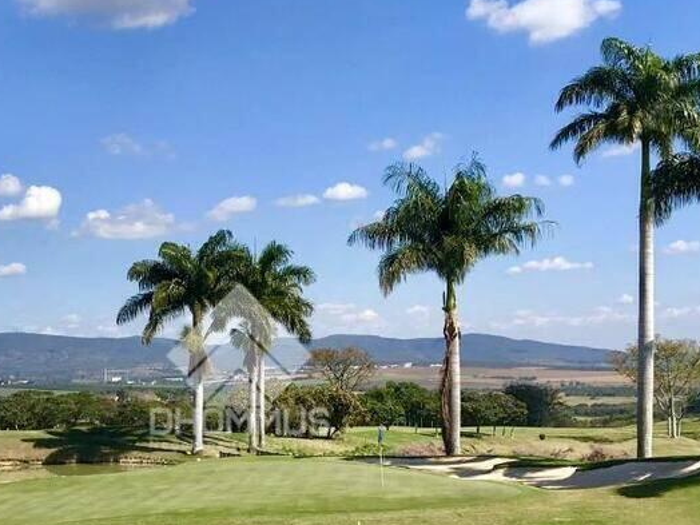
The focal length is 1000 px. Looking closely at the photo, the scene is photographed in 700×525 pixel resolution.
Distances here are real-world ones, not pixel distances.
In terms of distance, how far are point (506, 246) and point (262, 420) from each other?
2433cm

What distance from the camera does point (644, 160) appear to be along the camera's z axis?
42481 millimetres

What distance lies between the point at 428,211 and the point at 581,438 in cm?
2565

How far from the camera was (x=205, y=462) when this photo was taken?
151 ft

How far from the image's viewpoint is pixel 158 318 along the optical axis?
60.1 m

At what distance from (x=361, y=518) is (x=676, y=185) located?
19.0 metres

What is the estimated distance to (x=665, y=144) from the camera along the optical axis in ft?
136

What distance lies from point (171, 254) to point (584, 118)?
90.4 feet

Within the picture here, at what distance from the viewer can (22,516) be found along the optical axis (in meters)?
32.9

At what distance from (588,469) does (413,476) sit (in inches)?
262

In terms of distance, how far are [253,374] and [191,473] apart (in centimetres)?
2300

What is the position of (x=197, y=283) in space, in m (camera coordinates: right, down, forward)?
(-9.41, 1.38, 60.59)

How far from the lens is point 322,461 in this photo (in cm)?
4505

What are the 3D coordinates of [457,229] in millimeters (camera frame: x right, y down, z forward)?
(4887, -1417, 48249)

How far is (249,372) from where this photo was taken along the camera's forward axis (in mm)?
64698

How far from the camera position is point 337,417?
252ft

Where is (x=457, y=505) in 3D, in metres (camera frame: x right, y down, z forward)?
(3.42, 7.91, 32.30)

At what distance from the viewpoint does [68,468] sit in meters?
60.7
